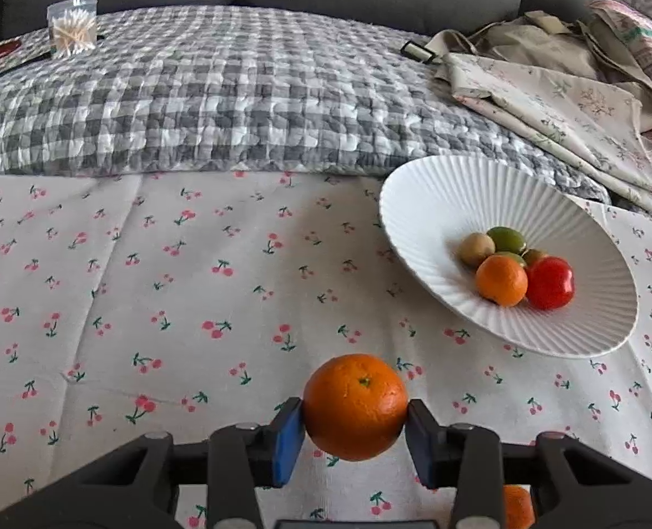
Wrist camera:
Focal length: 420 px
Which lies at a shorter distance from the camera: the white ribbed plate at [472, 204] or the orange at [355, 407]?
(A) the white ribbed plate (B) the orange
(B) the orange
what depth is the cherry-print cloth at [139, 299] at
(A) 24.9 cm (B) 14.1 cm
(A) 24.9 cm
Out of the surface at [512, 77] and the surface at [196, 357], which is closer in?
(A) the surface at [196, 357] (B) the surface at [512, 77]
(A) the surface at [196, 357]
